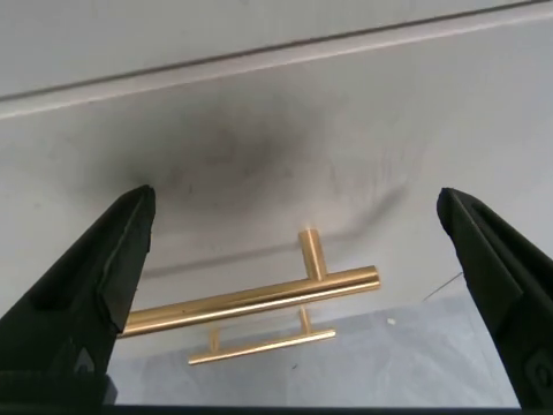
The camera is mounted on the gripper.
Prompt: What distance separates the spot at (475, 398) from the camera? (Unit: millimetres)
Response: 532 millimetres.

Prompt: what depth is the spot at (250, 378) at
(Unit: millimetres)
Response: 562 millimetres.

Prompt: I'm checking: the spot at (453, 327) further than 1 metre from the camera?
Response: No.

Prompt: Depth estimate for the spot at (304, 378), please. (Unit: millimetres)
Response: 556 millimetres.

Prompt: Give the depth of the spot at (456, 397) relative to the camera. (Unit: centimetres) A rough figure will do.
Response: 53 centimetres.

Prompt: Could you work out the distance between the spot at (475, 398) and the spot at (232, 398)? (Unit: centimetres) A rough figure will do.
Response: 35 centimetres.

